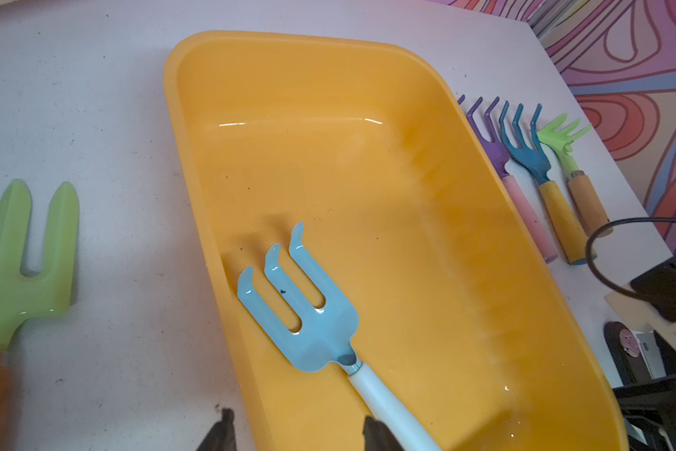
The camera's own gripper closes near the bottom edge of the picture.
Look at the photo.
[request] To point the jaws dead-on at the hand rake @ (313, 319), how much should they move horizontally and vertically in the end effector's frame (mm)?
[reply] Shift 13 millimeters right and 56 millimeters down.
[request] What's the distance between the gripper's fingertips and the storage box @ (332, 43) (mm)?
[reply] The storage box @ (332, 43) is 268 millimeters away.
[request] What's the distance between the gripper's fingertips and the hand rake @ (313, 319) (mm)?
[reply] The hand rake @ (313, 319) is 143 millimeters away.
